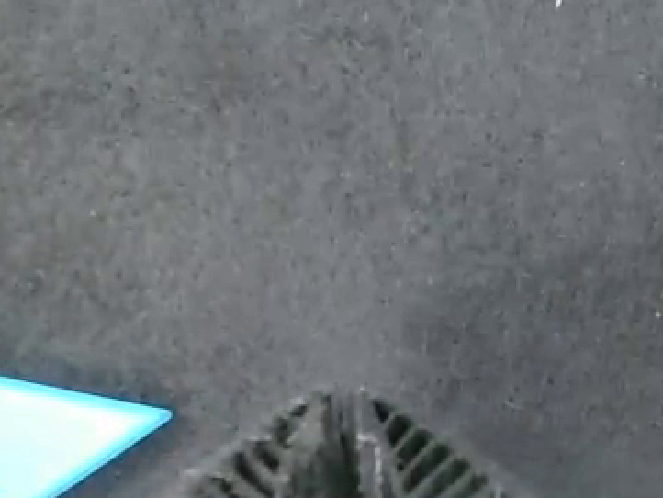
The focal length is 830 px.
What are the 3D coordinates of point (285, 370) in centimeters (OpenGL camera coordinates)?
(-0.8, -2.2, -14.9)

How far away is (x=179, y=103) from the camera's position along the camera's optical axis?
0.515 ft

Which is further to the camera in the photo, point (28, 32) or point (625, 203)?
point (28, 32)

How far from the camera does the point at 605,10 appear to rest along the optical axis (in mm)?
146

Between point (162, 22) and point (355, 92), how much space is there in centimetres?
3.7

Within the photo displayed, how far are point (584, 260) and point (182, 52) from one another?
8.1 centimetres

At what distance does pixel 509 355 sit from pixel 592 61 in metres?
0.054

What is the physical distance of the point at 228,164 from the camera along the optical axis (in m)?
0.154

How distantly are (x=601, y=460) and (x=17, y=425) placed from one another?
100 millimetres

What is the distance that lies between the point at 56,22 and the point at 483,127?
80mm

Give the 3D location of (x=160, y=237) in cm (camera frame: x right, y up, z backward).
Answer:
(-3.0, 0.2, -15.5)

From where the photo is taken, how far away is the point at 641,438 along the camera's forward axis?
13.7cm

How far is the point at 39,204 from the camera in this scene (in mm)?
159

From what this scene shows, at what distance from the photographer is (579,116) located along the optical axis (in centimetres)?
14.5

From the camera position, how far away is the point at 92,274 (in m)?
0.156

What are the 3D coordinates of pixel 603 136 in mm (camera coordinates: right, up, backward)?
(48, 20, -144)

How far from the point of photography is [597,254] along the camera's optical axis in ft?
0.465

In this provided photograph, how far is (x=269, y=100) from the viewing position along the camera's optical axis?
0.506 ft

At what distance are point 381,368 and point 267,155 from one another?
43 millimetres
